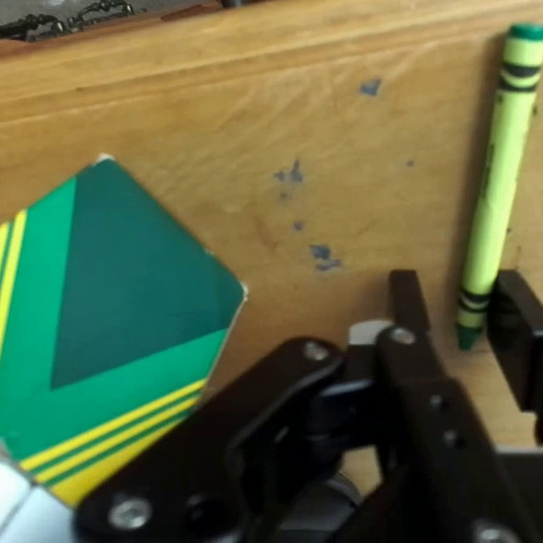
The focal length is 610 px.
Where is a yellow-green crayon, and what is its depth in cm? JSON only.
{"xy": [500, 170], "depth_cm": 14.9}
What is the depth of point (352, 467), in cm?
21.1
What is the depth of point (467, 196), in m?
0.159
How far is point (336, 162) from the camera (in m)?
0.159
